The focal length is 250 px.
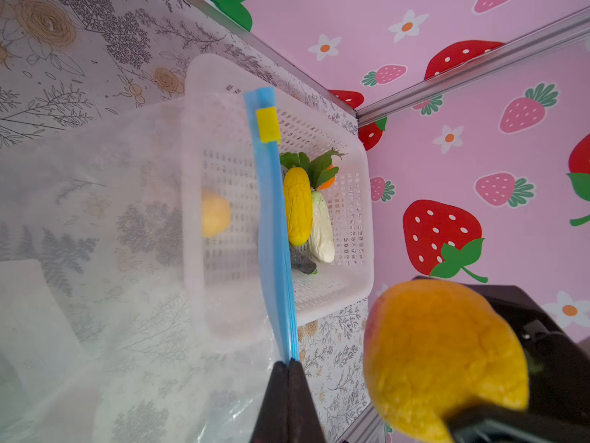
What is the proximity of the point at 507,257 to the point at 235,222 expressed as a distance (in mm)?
563

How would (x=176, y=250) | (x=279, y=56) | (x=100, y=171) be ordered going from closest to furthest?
(x=100, y=171), (x=176, y=250), (x=279, y=56)

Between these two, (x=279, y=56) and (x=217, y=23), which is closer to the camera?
(x=217, y=23)

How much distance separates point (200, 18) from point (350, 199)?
1.161 feet

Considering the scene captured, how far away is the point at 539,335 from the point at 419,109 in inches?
24.93

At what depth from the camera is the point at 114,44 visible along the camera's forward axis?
27.2cm

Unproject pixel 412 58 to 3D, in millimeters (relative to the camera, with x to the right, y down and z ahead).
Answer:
(249, -322, 546)

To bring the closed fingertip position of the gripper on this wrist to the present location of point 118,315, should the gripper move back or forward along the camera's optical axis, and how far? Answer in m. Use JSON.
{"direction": "forward", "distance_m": 0.157}

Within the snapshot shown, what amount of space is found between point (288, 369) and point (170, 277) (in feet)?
0.839

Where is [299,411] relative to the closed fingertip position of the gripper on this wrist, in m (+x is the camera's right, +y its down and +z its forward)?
(0.005, -0.007, -0.027)

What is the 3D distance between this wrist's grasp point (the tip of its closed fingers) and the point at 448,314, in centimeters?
6.7

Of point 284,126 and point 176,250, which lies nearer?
point 176,250

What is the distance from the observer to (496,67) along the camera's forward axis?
1.787 feet

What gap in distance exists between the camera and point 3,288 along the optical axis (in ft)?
0.634

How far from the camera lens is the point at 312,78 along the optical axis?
578 millimetres

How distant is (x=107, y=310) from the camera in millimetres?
242

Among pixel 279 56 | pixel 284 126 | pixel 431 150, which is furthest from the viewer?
pixel 431 150

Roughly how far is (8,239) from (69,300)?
2.62 inches

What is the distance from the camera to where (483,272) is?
552 mm

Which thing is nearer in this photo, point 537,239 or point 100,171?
point 100,171

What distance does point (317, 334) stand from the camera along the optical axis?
48.9 centimetres

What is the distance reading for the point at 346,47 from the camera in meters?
0.501

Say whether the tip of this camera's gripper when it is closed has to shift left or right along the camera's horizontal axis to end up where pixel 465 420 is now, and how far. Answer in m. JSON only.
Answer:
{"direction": "right", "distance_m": 0.063}

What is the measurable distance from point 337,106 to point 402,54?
0.168 meters

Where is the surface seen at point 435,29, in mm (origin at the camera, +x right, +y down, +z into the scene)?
(260, -332, 483)

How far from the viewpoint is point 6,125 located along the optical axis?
0.672ft

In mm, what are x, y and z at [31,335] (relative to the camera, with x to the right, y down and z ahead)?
(-227, 91, 202)
